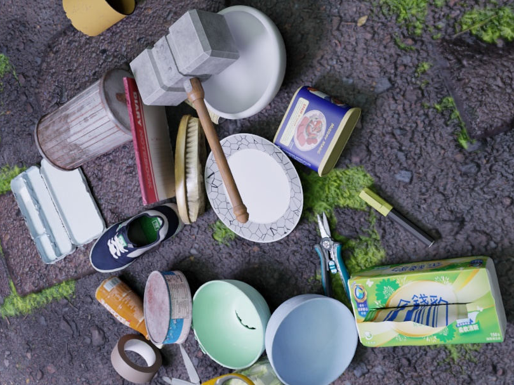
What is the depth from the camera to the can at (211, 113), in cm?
100.2
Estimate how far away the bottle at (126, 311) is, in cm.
112.1
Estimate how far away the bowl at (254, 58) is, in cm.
93.5
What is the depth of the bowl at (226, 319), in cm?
98.7
